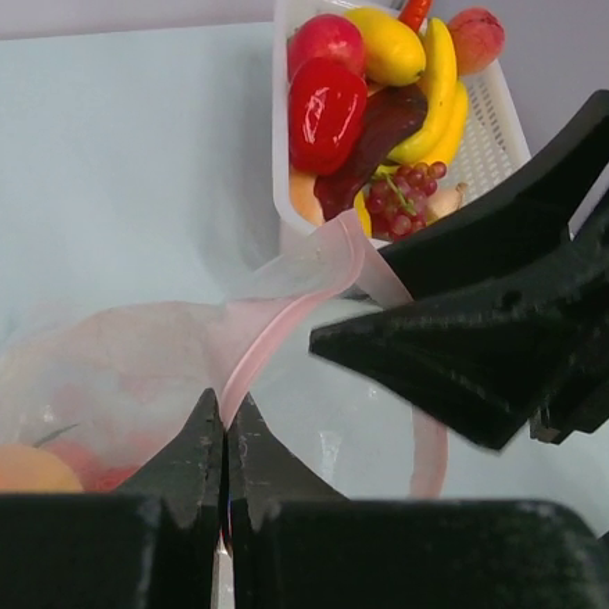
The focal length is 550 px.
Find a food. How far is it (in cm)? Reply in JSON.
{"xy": [479, 33], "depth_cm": 56.4}
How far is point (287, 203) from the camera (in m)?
0.431
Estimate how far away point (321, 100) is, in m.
0.464
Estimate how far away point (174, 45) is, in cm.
63.7
